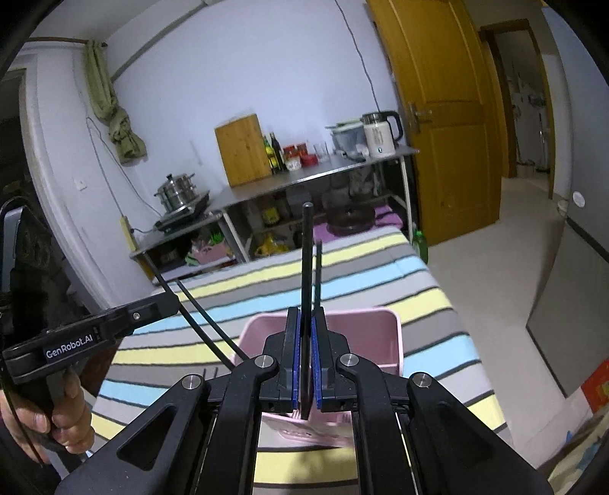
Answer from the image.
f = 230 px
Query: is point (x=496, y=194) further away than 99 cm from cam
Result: Yep
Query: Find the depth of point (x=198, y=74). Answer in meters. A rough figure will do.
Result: Around 1.13 m
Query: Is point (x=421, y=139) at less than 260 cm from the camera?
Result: Yep
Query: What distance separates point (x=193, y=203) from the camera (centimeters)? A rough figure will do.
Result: Around 127 cm
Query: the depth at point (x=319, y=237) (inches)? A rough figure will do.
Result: Around 56 in
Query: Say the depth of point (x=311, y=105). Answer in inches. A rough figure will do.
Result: Around 52 in
